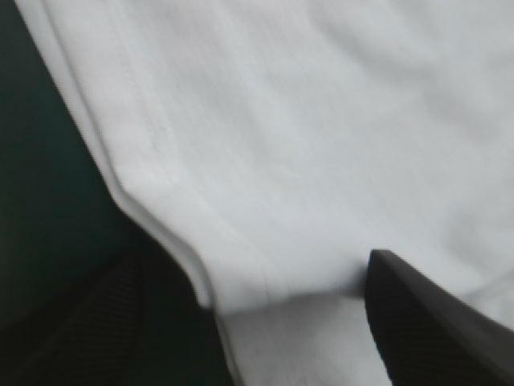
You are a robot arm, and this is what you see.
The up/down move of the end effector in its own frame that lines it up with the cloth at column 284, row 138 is 3.7 centimetres up.
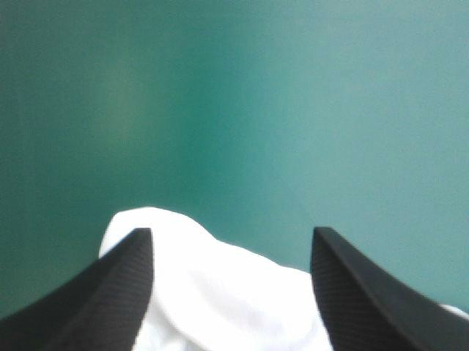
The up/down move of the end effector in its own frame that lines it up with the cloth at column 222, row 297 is 9.7 centimetres down.
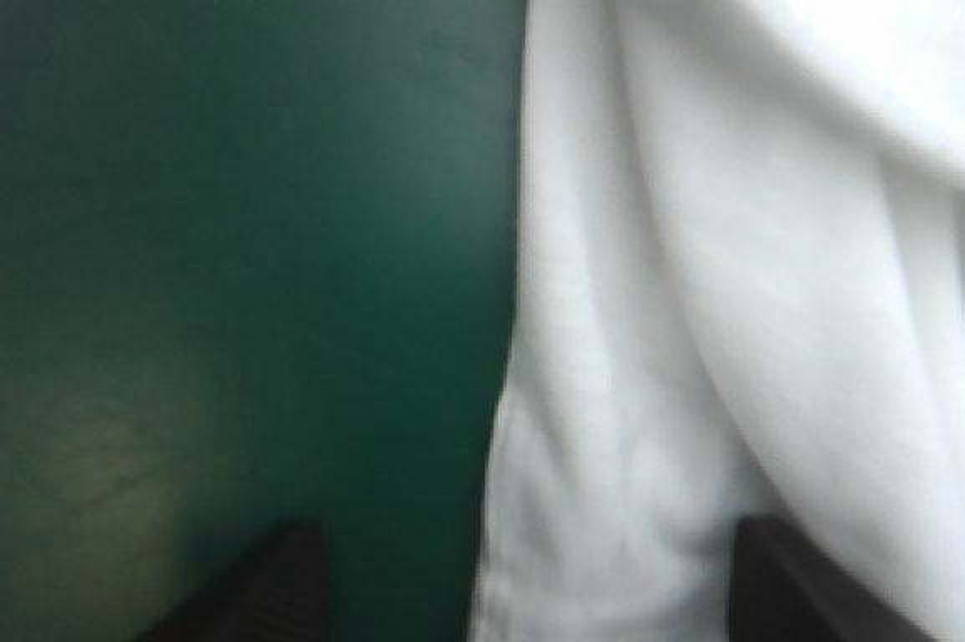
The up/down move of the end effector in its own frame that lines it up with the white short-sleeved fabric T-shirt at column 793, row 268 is 4.4 centimetres up.
